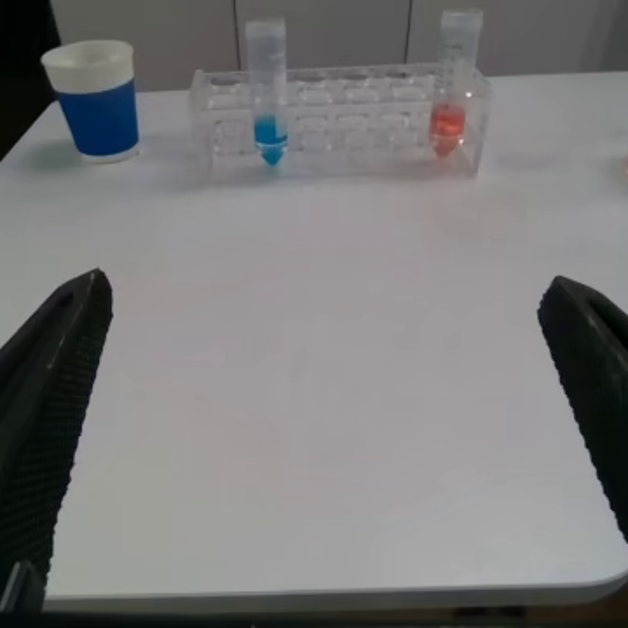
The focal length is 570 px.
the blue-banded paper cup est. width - 0.062 metres
